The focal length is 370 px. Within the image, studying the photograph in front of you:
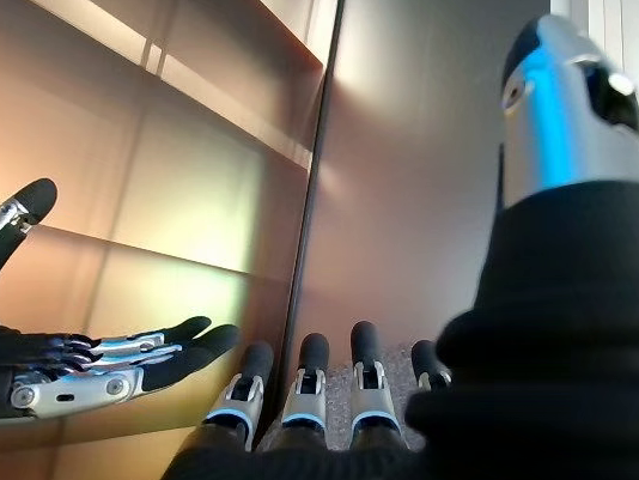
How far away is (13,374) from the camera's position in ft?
0.51

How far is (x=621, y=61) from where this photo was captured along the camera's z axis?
58.25 inches

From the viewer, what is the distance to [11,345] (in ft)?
0.55

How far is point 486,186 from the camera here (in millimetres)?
911
